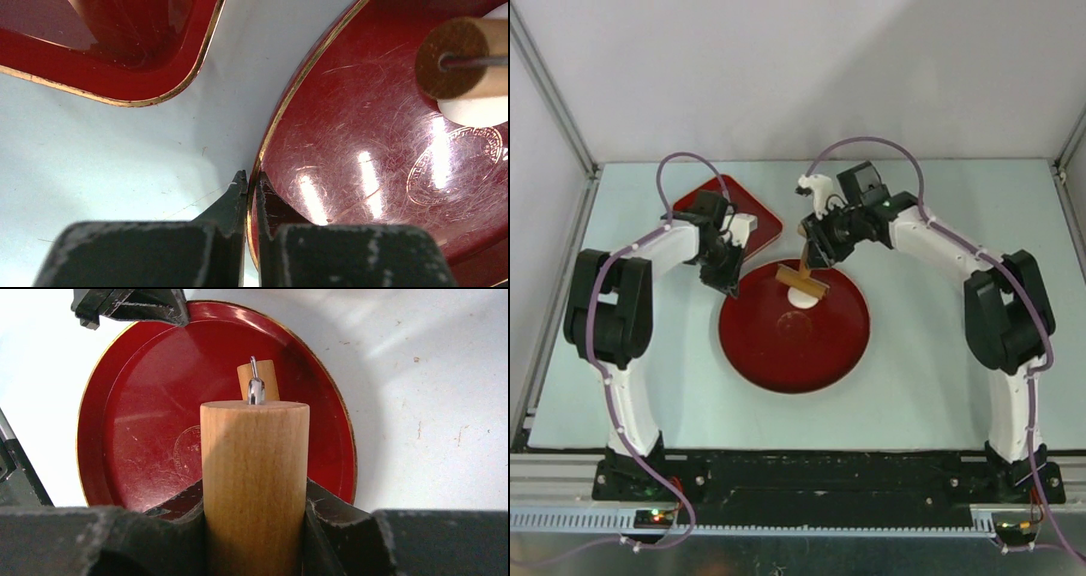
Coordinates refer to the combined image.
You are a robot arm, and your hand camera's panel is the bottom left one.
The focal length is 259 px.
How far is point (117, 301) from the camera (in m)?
0.18
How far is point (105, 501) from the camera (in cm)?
30.8
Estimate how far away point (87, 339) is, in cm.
30.6
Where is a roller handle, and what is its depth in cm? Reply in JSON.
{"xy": [254, 462], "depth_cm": 7.6}
